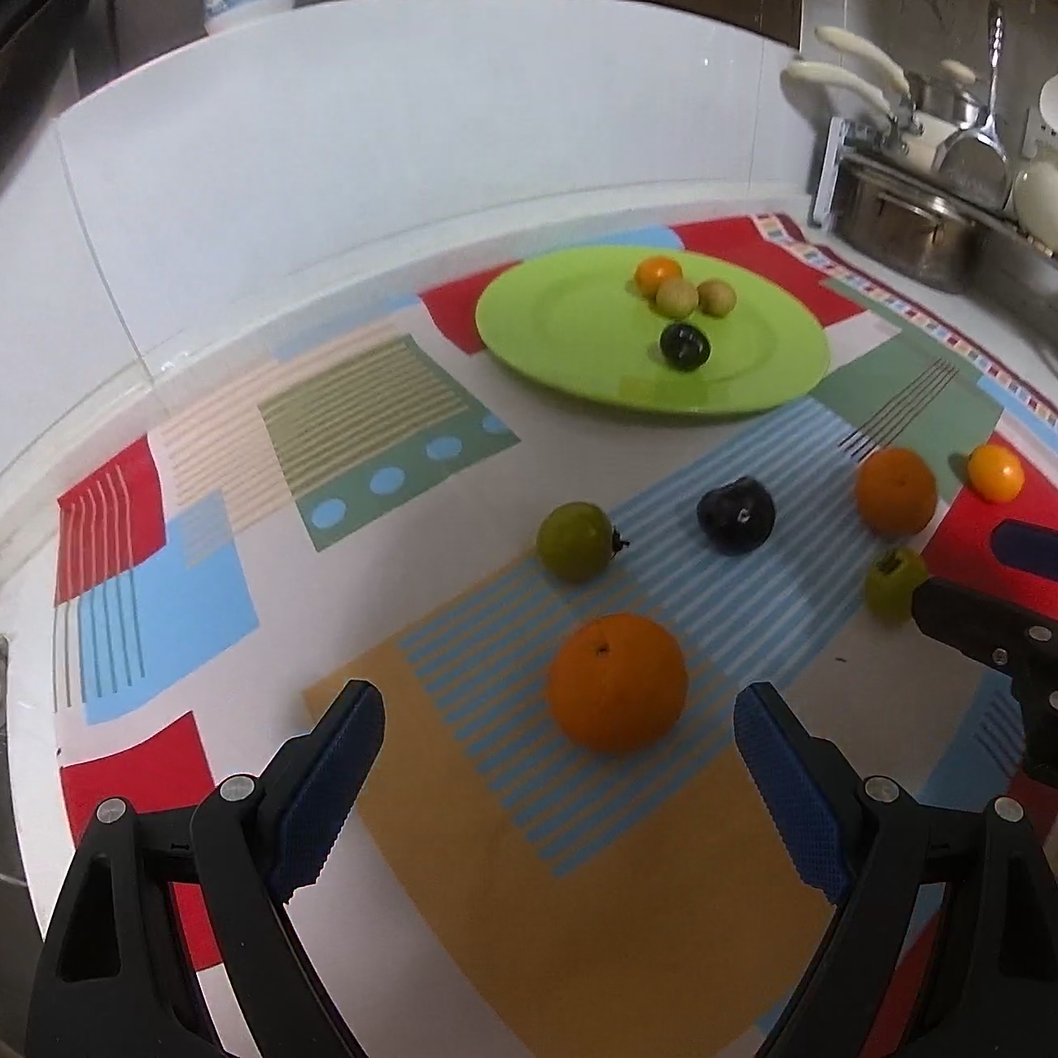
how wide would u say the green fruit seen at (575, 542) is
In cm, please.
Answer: Approximately 2.9 centimeters.
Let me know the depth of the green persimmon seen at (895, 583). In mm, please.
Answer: Approximately 155 millimeters.
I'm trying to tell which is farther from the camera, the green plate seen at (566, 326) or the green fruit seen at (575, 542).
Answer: The green plate.
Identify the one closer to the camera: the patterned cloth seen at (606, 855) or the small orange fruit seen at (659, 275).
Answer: The patterned cloth.
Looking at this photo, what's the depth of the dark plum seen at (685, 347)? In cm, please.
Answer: Approximately 24.0 centimeters.
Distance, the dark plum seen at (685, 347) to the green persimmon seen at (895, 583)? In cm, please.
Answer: Approximately 15.7 centimeters.
